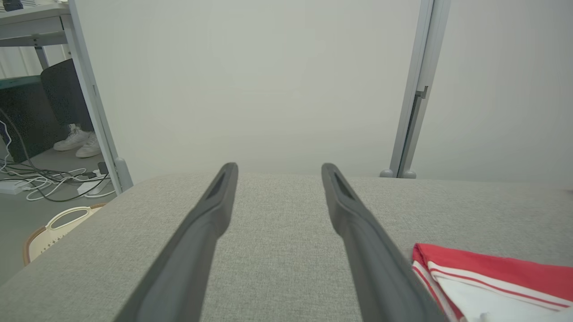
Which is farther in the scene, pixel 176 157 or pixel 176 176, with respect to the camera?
pixel 176 157

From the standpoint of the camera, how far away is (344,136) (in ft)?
2.28

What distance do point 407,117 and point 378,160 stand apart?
0.16 metres

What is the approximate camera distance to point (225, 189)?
0.276 ft

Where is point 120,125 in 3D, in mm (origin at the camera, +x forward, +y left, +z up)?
(790, 608, 105)

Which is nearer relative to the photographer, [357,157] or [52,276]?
[52,276]

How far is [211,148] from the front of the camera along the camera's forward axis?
2.547 ft

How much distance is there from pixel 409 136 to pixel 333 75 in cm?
30.8

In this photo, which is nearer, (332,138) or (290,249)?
(290,249)

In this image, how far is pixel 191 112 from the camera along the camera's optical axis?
2.394ft

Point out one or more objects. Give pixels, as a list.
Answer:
- basket (54,228)

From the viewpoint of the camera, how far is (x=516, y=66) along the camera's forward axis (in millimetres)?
550

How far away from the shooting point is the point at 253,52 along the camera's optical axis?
24.72 inches

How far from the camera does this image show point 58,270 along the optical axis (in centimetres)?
24.0

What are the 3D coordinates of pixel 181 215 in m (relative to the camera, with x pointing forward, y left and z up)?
(0.327, 0.156, -0.092)

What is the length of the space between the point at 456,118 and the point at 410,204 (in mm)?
463

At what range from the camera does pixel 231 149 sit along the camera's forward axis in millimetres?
767

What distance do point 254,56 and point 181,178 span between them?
15.76 inches
